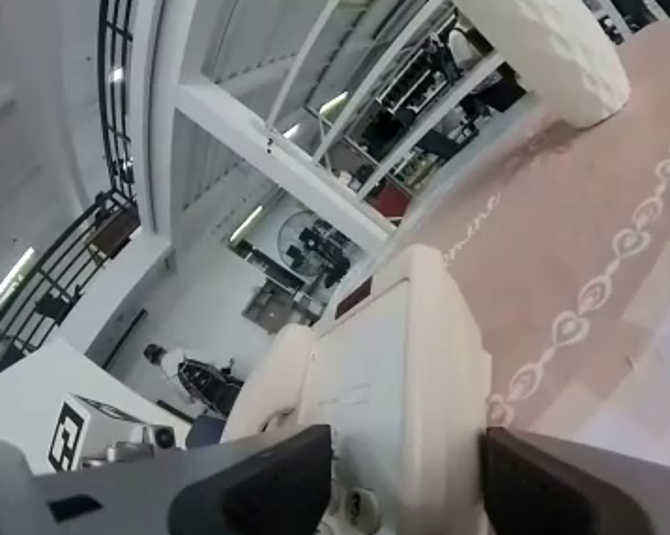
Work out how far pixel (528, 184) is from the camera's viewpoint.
Depth: 18.8 centimeters.
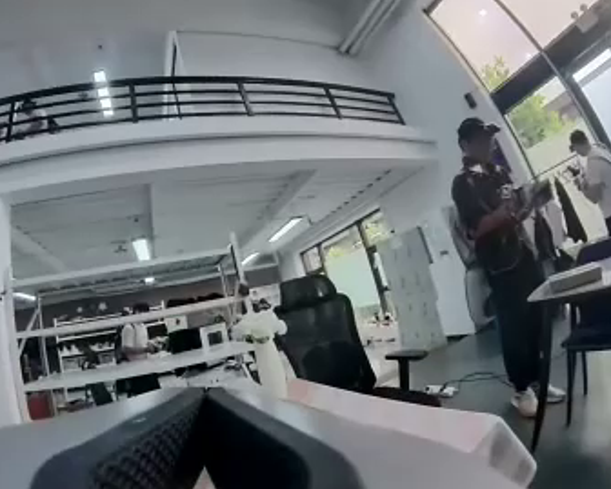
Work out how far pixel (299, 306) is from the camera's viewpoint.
Depth: 151.7 centimeters.
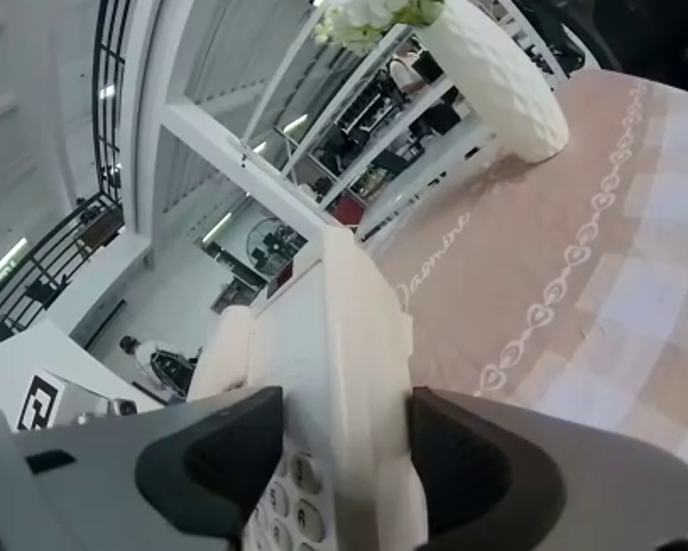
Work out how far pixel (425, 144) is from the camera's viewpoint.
Depth: 236.0 centimeters.
